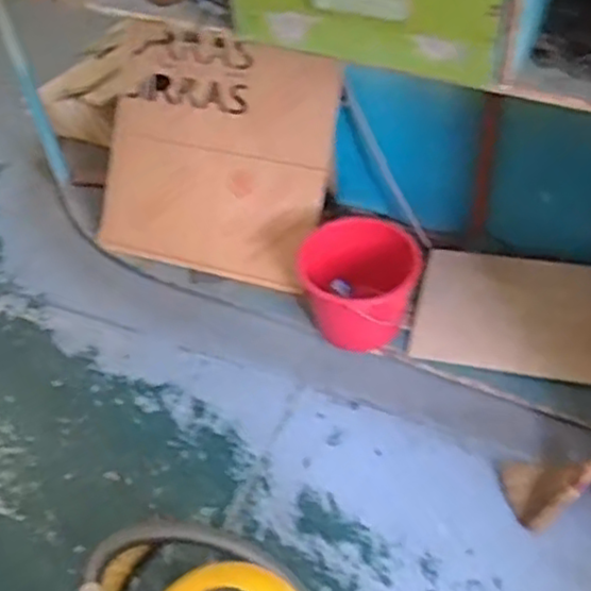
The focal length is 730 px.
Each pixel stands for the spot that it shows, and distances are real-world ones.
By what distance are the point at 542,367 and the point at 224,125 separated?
3.342 ft

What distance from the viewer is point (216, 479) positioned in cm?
160.1

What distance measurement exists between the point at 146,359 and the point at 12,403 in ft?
1.065

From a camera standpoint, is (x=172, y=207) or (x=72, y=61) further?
(x=72, y=61)

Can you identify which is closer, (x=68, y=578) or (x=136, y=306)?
(x=68, y=578)

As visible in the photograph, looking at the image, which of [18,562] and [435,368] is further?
[435,368]

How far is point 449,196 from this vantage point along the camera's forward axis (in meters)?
1.849

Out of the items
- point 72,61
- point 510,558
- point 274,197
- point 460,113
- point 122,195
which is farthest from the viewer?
point 72,61

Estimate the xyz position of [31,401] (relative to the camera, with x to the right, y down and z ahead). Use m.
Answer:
(-0.633, 0.253, 1.775)

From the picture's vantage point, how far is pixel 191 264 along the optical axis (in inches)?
78.42

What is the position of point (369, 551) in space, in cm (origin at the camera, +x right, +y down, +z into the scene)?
(14.9, 51.3, 147.7)

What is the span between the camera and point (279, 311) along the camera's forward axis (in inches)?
74.09

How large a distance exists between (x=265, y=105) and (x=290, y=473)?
931 millimetres

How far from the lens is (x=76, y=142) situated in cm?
238.7

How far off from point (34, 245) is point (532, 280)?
1.393 meters

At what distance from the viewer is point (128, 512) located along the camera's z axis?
62.03 inches

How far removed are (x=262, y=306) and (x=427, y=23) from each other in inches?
36.85

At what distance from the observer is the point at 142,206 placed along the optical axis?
6.603ft

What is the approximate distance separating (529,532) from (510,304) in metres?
0.529

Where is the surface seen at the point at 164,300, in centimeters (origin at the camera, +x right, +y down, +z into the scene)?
(-35.1, 1.2, 196.5)

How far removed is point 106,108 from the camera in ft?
7.842

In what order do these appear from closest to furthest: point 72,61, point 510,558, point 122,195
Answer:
point 510,558 < point 122,195 < point 72,61

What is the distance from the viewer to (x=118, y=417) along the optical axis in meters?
1.740
